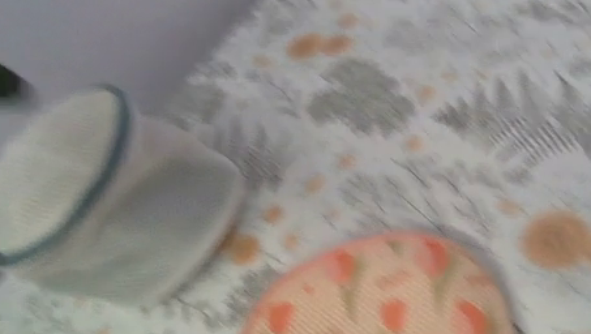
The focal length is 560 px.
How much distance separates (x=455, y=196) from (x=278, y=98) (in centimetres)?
24.1

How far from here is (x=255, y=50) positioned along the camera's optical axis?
670mm

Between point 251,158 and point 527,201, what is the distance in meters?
0.269

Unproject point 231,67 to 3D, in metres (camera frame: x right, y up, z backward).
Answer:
(-0.070, 0.112, -0.669)

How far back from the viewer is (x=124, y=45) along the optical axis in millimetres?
695

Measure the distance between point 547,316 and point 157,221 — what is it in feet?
0.943

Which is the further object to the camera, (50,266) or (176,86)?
(176,86)

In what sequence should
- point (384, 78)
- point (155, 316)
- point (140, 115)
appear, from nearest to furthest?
point (140, 115)
point (155, 316)
point (384, 78)

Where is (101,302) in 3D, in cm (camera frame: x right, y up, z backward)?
(-17.3, -12.3, -52.4)

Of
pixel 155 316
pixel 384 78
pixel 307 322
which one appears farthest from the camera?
pixel 384 78

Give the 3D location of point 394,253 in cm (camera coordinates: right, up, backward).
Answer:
(6.7, -5.9, -37.1)

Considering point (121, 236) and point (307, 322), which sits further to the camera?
point (121, 236)

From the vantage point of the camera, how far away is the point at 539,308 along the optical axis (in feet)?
1.111

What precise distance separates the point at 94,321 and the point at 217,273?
123mm

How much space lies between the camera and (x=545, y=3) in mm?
510

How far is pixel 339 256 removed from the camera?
0.387m

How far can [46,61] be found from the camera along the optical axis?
2.109ft

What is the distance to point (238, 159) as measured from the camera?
563mm

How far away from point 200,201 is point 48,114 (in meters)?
0.136

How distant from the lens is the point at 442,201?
0.425m

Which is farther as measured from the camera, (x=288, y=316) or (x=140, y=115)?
(x=140, y=115)

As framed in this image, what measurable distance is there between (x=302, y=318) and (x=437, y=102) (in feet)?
0.771

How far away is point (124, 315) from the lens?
1.648 ft
